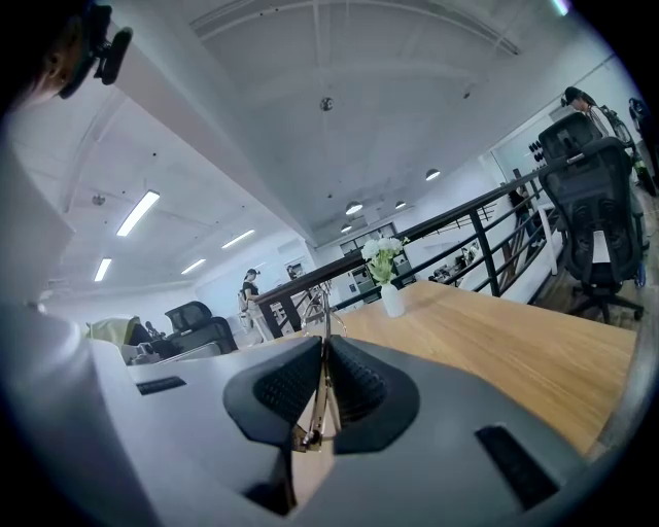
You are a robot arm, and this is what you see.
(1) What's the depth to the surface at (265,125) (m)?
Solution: 2.00 metres.
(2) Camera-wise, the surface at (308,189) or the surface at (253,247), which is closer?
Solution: The surface at (308,189).
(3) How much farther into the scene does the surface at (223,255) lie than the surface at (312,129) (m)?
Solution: 2.72 metres.
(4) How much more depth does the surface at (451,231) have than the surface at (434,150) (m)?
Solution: 1.42 metres.
